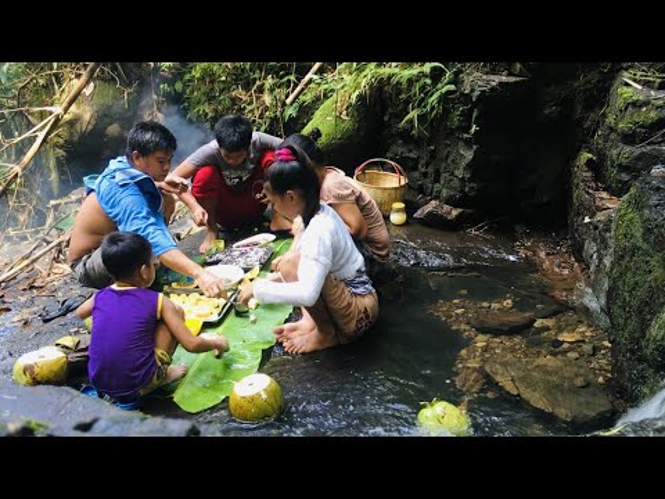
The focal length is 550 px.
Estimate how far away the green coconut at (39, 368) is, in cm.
381.1
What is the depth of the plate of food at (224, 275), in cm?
516.8
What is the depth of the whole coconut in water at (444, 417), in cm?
335.4
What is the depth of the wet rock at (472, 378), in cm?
391.6
